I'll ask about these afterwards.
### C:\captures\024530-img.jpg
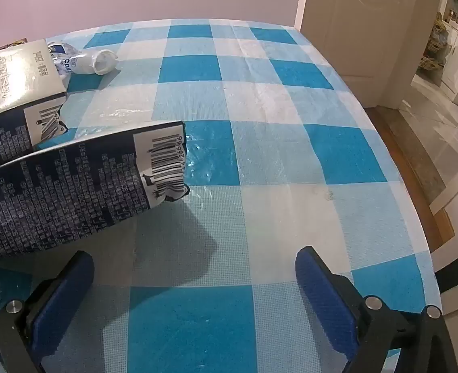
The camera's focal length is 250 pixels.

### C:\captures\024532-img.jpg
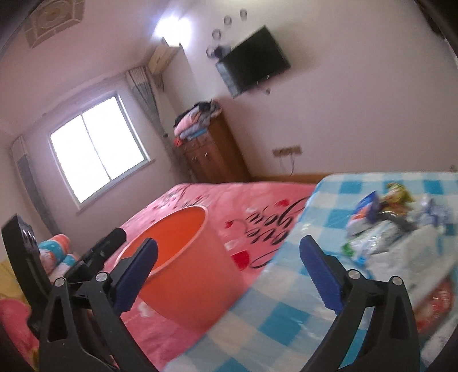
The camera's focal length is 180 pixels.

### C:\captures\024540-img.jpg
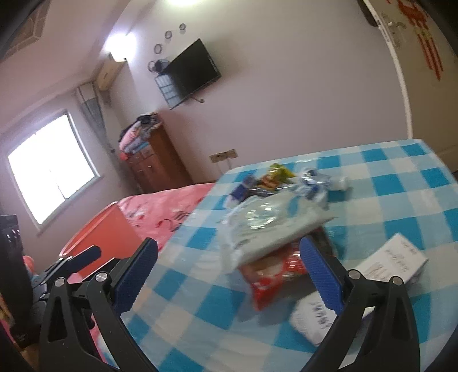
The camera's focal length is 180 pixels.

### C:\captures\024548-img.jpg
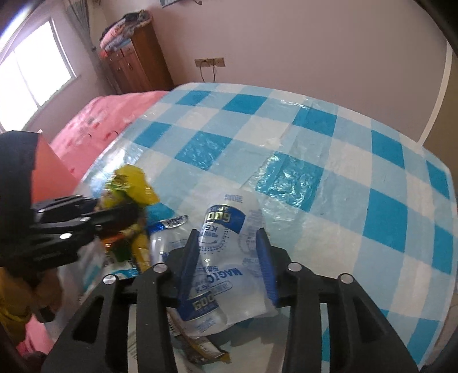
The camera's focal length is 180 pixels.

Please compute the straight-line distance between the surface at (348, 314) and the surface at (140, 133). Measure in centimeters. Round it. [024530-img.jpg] 10 cm
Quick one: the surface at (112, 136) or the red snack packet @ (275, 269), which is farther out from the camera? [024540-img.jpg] The surface at (112, 136)
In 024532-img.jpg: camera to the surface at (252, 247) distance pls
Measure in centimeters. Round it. 51 cm
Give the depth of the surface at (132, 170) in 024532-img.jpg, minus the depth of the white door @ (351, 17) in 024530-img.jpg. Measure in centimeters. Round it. 159 cm
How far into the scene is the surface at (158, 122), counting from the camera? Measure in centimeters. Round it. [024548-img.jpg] 28 cm
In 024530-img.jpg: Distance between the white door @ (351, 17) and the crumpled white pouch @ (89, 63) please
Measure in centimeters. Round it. 110 cm
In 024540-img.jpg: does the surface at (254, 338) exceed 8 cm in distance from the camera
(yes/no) Yes
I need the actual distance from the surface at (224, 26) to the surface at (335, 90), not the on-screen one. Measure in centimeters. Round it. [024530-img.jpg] 19 cm
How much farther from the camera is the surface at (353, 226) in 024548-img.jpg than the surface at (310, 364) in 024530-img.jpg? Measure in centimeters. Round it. 4 cm
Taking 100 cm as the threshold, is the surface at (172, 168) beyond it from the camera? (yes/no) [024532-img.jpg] Yes
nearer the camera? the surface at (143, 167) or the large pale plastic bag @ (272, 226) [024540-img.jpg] The large pale plastic bag @ (272, 226)
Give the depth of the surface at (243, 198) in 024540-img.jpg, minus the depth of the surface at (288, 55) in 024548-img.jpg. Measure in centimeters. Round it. -57 cm
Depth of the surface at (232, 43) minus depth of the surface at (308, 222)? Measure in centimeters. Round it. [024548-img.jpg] 88 cm
